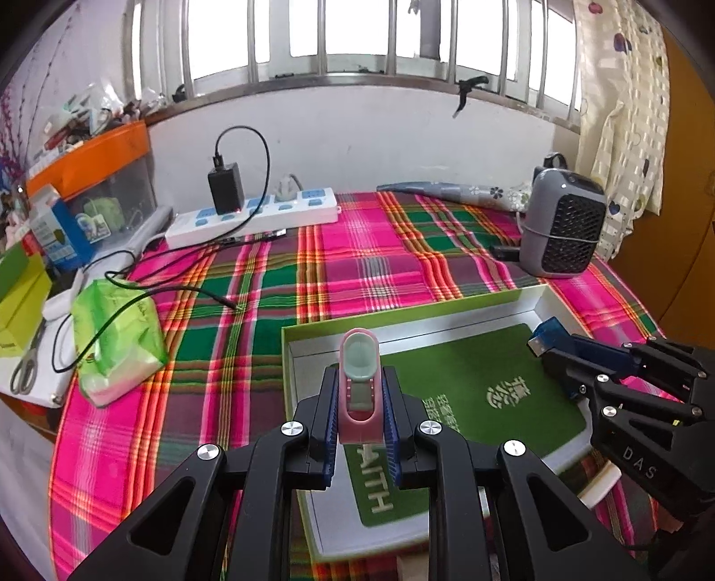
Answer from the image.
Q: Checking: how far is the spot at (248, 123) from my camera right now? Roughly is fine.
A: 43 centimetres
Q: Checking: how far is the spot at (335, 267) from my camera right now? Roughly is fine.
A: 28 centimetres
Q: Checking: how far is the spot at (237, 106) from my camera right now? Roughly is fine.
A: 40 centimetres
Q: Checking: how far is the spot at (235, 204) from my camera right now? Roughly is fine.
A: 34 centimetres
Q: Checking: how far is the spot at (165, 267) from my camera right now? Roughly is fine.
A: 30 centimetres
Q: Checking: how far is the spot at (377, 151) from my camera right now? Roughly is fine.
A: 52 centimetres
